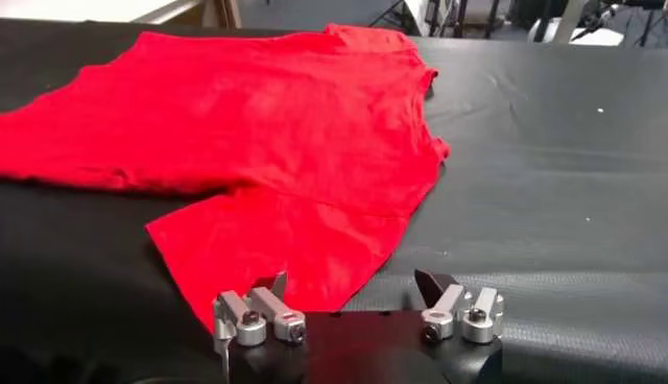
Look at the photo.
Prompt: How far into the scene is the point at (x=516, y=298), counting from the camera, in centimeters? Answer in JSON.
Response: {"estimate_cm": 23.1}

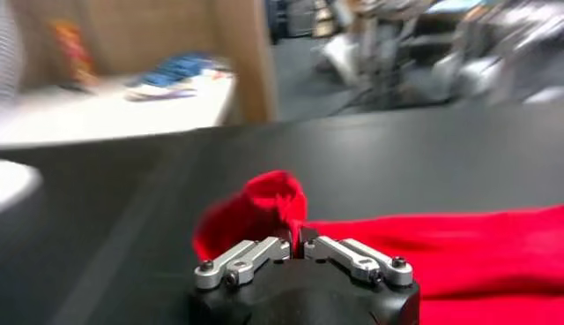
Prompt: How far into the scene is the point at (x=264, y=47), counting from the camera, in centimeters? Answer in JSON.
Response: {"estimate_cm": 94.3}

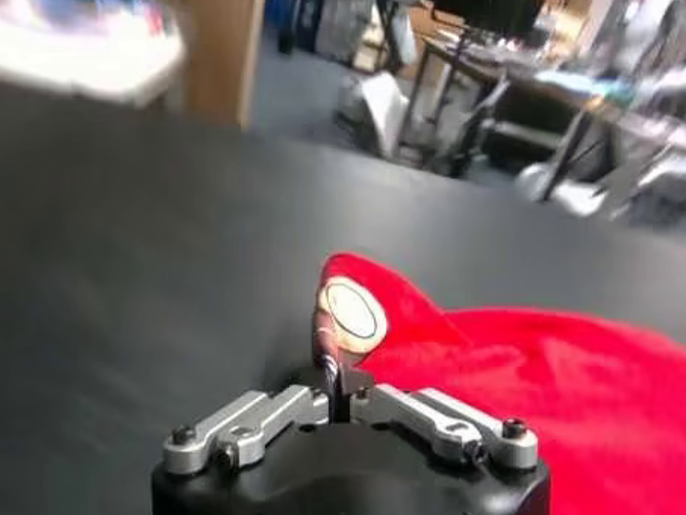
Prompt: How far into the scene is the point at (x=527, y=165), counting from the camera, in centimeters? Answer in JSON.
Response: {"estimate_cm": 394.3}

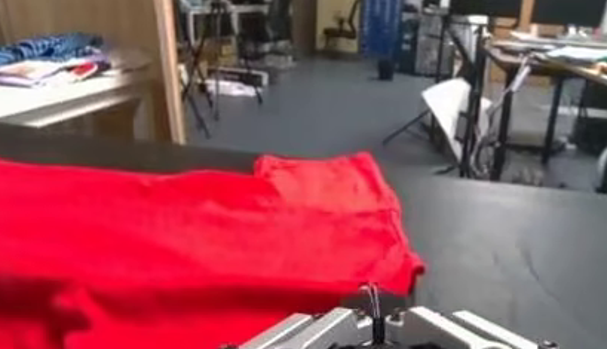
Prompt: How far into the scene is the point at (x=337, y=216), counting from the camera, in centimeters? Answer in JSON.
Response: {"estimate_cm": 45.5}

